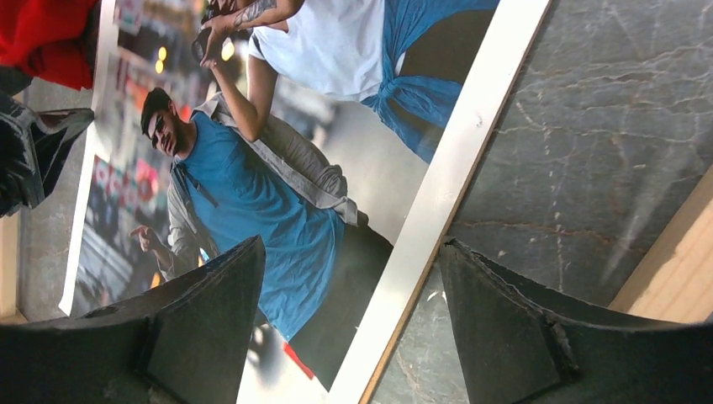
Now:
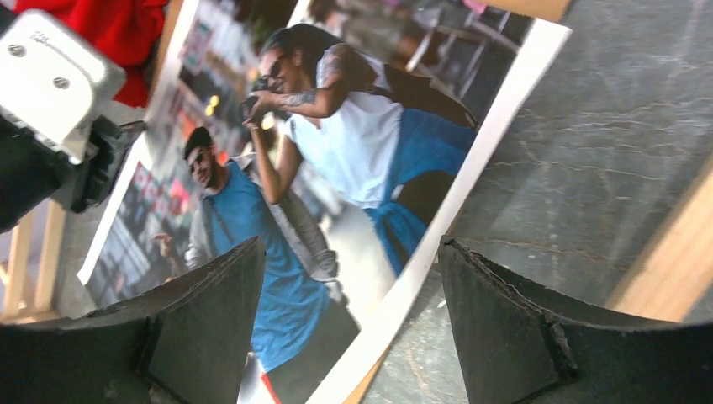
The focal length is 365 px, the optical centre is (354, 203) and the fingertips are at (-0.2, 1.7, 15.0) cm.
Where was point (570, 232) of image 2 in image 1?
[577, 210]
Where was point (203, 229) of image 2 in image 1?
[181, 203]
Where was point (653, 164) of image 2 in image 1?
[679, 123]
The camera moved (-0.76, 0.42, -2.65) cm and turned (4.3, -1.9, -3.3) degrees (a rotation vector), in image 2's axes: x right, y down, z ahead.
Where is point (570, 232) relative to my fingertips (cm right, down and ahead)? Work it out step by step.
In image 1: (577, 210)
Lens distortion: small
Without the rotation = (577, 210) rotated by (-4.3, 1.9, 3.3) degrees = (594, 251)
Parallax in x = 594 - 570 = 24 px
Pixels from centre = 594 - 354 = 240 px
Depth = (focal length * move right - pixels from centre * move ahead) / parallax = (365 * (-0.76) - 240 * (-2.65)) / 24 = (-277.4 - (-636)) / 24 = 358.6 / 24 = 14.9 cm
Right of the camera = (x - centre x) * depth / focal length = (570 - 354) * 14.9 / 365 = 8.8 cm
Down from the camera = (y - centre y) * depth / focal length = (232 - 203) * 14.9 / 365 = 1.2 cm
Offset = (right, down, depth) - fingertips = (8.8, 1.2, 14.9) - (-0.2, 1.7, 15.0) = (9.0, -0.5, -0.1) cm
Would closing now pinch that exact spot? no
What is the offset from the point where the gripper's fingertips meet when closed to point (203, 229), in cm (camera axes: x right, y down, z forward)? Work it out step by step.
In image 1: (181, 203)
Lens distortion: small
Without the rotation = (181, 203) rotated by (-4.3, 1.9, 3.3) degrees = (195, 221)
Parallax in x = 195 - 203 = -8 px, too small to triangulate
Estimated depth: about 28.6 cm
Right of the camera = (x - centre x) * depth / focal length = (203 - 354) * 28.6 / 365 = -11.8 cm
Down from the camera = (y - centre y) * depth / focal length = (229 - 203) * 28.6 / 365 = 2.0 cm
Offset = (right, down, depth) - fingertips = (-11.8, 2.0, 28.6) - (-0.2, 1.7, 15.0) = (-11.6, 0.3, 13.6) cm
Would closing now pinch that exact spot? no
